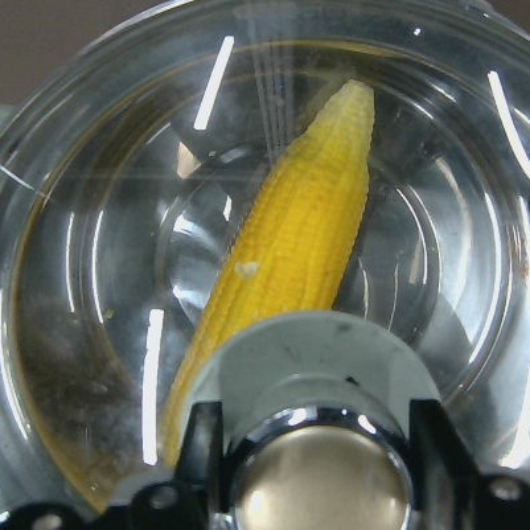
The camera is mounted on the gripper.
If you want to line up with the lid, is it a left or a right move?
Right.
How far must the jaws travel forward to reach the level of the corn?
About 8.1 cm.
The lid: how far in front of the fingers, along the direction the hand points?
About 9.6 cm.
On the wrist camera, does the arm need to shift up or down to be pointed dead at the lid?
Up.
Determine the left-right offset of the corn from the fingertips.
0.6 cm to the left.
